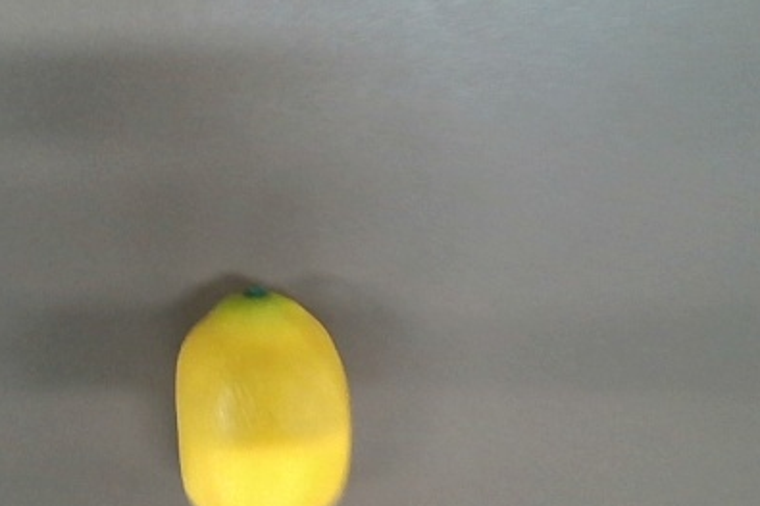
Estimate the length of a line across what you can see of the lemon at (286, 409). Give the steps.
Real span ≈ 5.7 cm
Endpoints: (177, 417), (349, 405)
Span in pixels = √((349 − 177)² + (417 − 405)²) = 172 px
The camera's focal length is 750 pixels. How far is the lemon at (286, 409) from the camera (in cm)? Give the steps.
Distance from the camera = focal length × real span / span in pixels = 750 × 5.7 / 172 = 24.9 cm
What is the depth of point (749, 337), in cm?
28.2
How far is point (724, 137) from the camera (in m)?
0.26
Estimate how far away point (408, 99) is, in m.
0.26
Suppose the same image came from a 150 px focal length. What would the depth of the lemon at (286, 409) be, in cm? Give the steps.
Distance from the camera = focal length × real span / span in pixels = 150 × 5.7 / 172 = 5.0 cm
